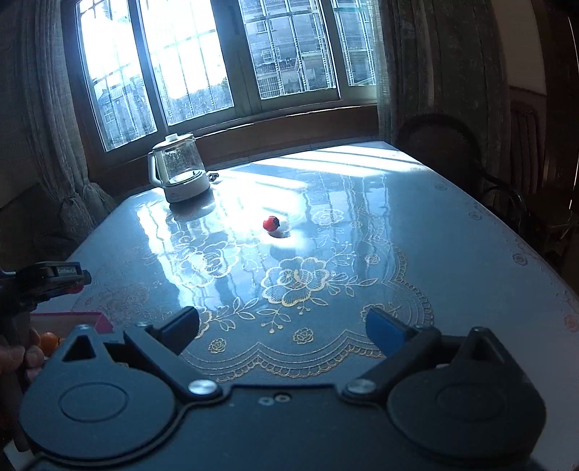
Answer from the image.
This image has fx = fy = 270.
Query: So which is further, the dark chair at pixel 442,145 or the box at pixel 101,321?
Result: The dark chair is further.
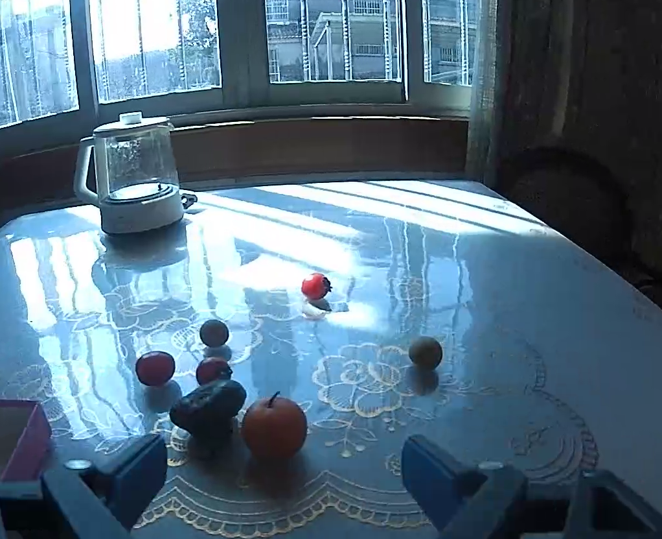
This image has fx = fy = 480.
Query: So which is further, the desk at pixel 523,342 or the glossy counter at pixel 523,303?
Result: The glossy counter is further.
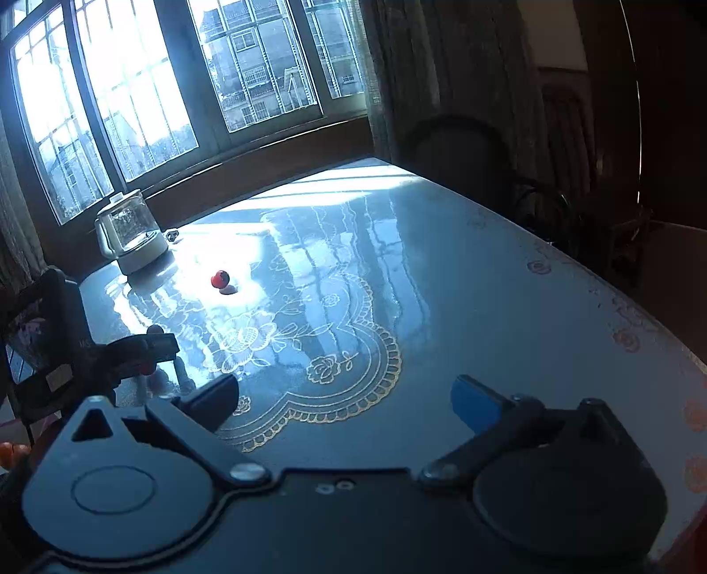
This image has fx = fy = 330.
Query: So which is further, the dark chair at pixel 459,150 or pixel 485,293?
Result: The dark chair at pixel 459,150 is further.
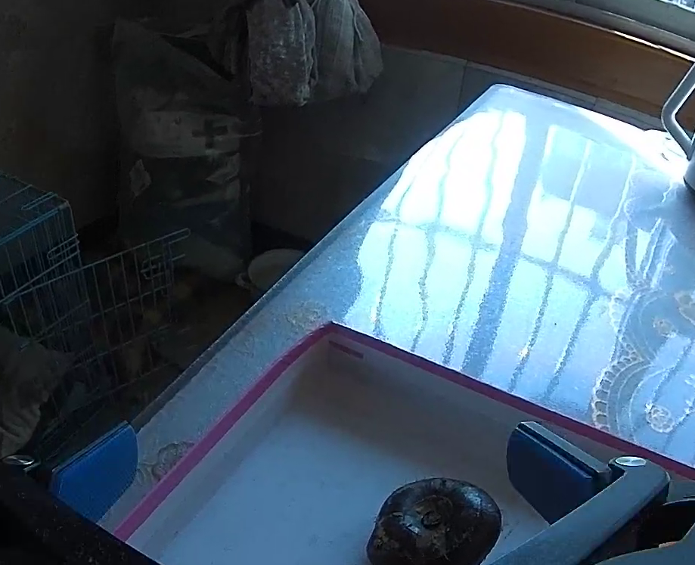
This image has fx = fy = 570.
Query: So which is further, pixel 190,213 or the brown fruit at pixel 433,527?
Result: Pixel 190,213 is further.
